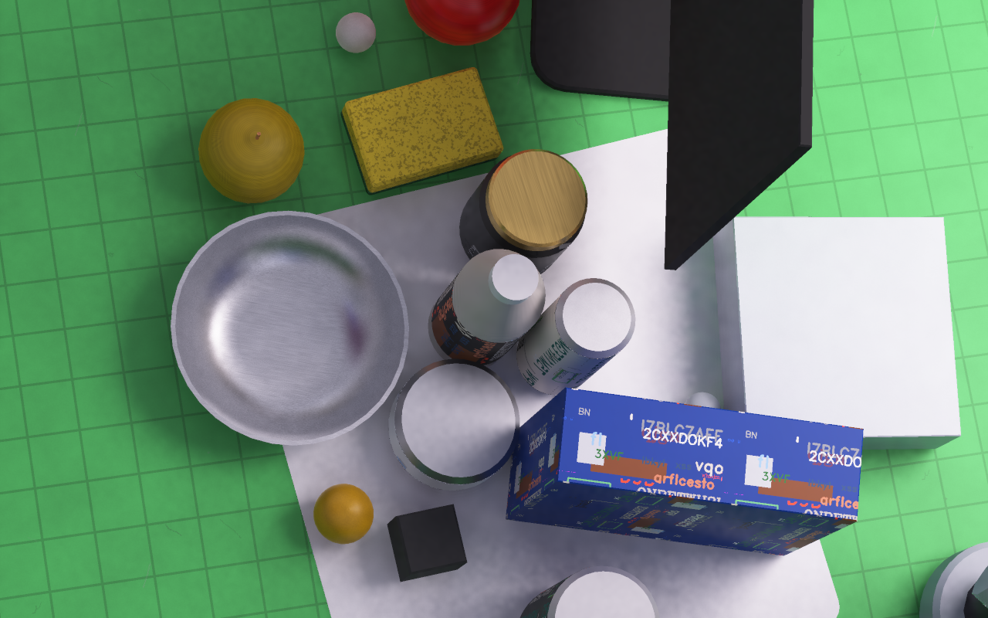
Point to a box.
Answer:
[840, 324]

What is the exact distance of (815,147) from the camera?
2120 millimetres

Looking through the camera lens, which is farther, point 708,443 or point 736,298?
point 736,298

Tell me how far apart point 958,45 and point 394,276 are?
1.520 feet

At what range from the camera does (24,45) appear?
6.645ft

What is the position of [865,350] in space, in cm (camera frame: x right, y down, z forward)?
(25.3, 2.8, 203.8)

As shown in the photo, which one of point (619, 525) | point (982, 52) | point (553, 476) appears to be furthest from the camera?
point (982, 52)

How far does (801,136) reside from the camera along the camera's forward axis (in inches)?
66.89

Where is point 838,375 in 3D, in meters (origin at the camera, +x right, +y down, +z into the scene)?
(0.234, 0.045, 2.031)

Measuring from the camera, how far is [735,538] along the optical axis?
6.569 ft

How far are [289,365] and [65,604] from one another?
0.714 feet

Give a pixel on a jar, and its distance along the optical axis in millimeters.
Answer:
(526,208), 1965 millimeters

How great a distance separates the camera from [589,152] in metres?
2.09

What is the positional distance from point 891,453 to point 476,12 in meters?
0.42

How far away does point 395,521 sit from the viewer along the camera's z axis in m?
1.97

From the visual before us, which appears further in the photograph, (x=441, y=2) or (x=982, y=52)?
(x=982, y=52)

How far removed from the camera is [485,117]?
6.731ft

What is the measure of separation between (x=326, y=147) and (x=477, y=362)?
0.18 metres

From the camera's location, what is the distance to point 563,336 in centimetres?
191.7
